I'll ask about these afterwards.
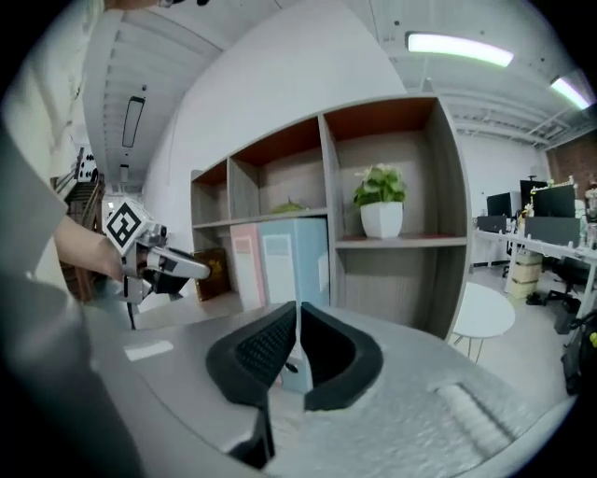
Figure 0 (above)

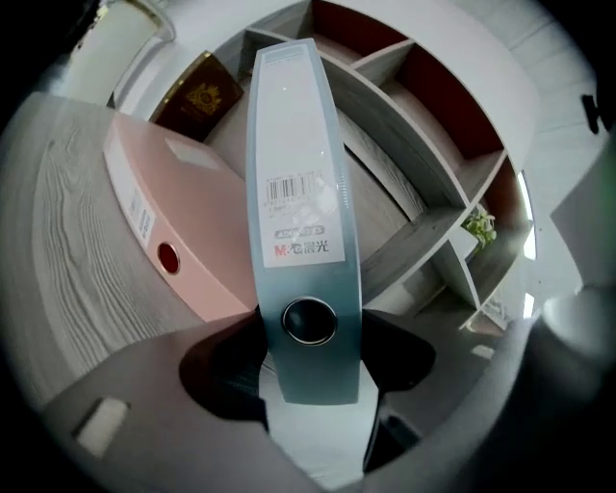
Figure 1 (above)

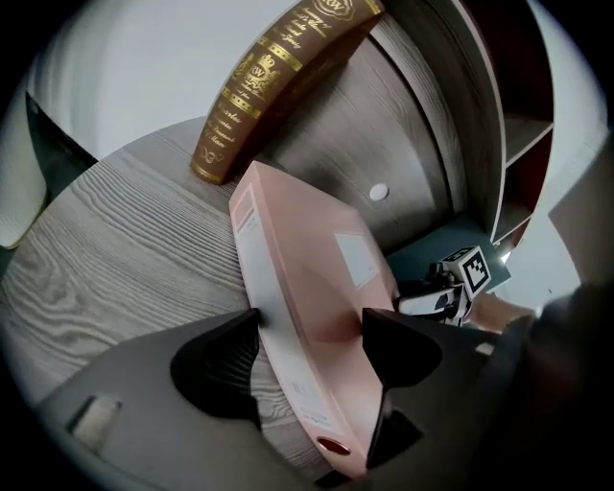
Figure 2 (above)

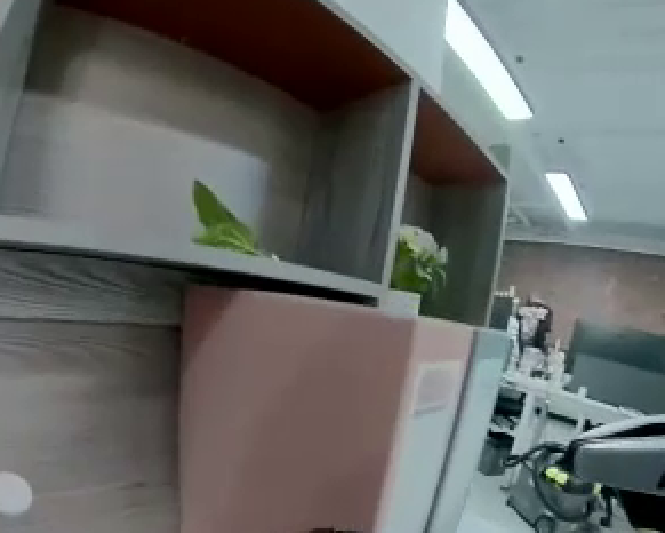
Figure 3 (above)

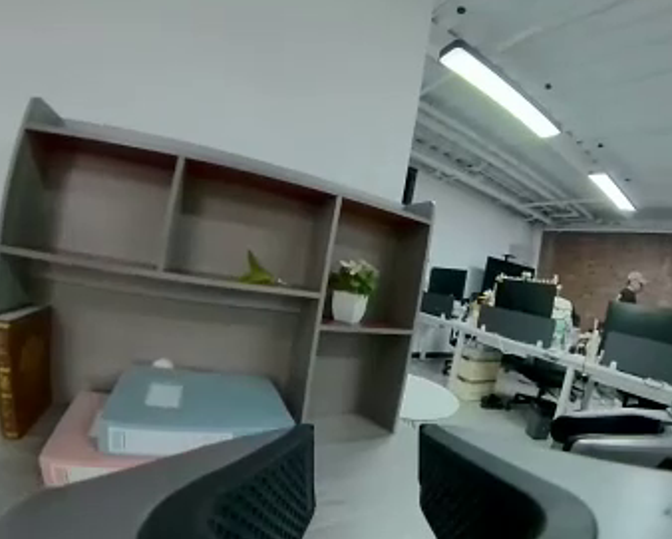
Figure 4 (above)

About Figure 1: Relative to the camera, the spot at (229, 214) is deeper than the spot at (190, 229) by 0.07 metres.
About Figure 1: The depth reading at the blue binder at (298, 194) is 0.07 metres.
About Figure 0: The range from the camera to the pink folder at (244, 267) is 0.21 metres.
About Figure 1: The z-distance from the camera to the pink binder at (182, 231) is 0.09 metres.
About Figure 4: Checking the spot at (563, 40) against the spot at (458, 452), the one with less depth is the spot at (458, 452).
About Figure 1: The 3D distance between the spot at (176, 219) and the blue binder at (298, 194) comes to 0.11 metres.
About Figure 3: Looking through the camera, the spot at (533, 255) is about 4.72 metres away.
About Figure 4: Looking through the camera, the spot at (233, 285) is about 0.54 metres away.
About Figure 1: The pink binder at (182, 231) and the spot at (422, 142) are 0.32 metres apart.
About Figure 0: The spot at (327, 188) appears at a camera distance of 0.26 metres.
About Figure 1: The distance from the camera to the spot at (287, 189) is 0.07 metres.
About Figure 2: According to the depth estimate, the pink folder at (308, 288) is 0.08 metres from the camera.
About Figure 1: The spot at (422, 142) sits 0.16 metres from the camera.
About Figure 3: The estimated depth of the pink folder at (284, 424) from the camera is 0.18 metres.
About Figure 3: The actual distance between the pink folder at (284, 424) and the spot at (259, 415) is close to 0.03 metres.
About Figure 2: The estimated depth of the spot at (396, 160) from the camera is 0.26 metres.
